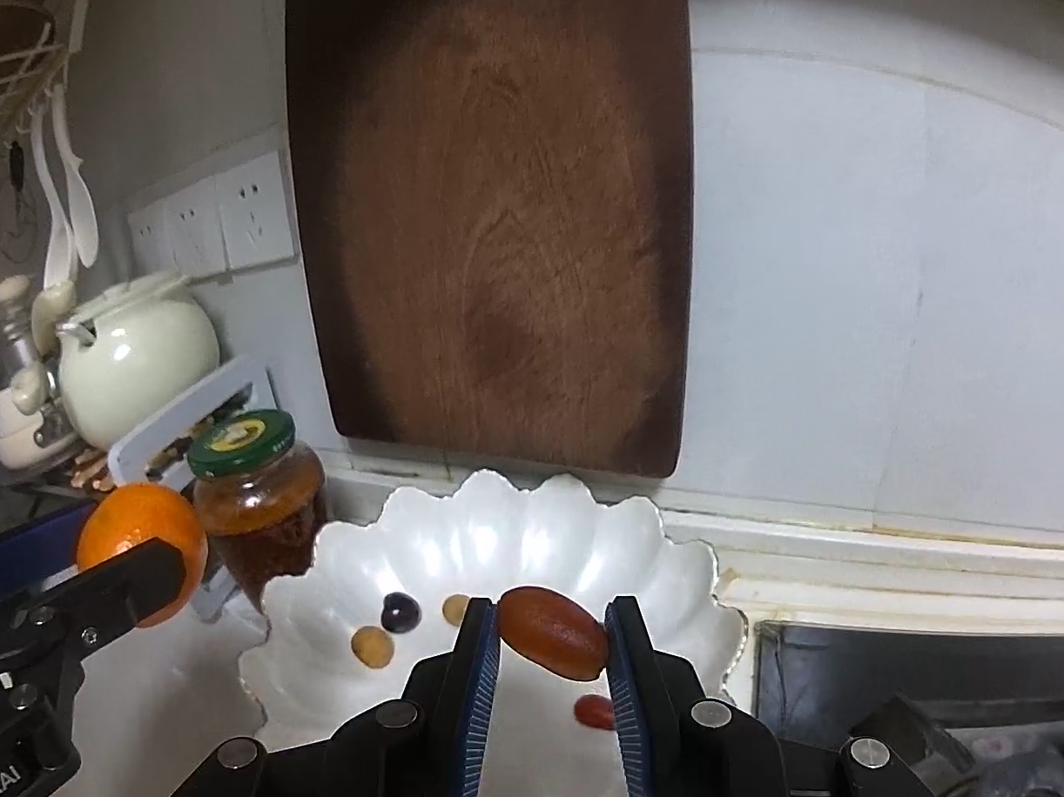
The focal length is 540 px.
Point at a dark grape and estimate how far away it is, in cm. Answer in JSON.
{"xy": [400, 612], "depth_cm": 34.1}
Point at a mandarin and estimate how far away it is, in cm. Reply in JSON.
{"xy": [142, 513], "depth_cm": 11.8}
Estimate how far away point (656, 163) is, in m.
0.242
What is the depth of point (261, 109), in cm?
30.3
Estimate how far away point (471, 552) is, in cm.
38.6
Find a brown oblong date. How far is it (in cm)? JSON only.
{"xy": [553, 632], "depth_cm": 11.5}
